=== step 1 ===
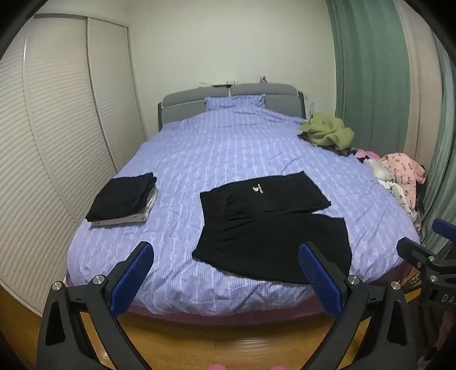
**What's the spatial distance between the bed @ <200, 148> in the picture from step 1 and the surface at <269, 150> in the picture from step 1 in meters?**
0.48

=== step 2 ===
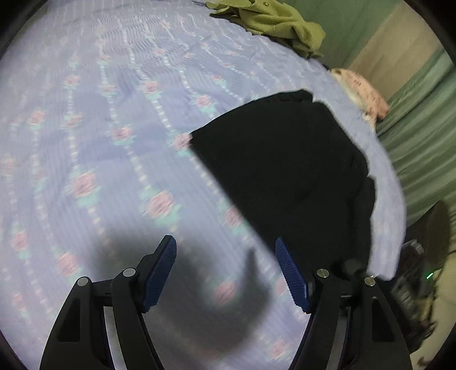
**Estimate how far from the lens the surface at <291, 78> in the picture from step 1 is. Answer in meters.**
1.94

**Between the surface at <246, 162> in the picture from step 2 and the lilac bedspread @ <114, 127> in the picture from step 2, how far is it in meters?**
0.14

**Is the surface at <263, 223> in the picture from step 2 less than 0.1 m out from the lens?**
No

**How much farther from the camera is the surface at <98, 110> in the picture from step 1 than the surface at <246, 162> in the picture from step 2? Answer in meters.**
1.19

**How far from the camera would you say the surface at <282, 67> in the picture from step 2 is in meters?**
0.34

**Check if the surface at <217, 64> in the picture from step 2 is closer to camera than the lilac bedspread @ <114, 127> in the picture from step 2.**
No

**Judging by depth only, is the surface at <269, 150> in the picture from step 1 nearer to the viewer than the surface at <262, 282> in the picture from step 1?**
No

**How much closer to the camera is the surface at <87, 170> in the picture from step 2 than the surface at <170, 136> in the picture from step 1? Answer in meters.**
1.46

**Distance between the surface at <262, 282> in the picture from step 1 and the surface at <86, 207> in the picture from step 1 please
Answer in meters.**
1.69

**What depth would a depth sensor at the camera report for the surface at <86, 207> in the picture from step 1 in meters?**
1.31

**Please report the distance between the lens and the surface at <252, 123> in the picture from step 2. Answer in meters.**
0.19

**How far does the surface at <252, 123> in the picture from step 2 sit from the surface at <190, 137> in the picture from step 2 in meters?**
0.07

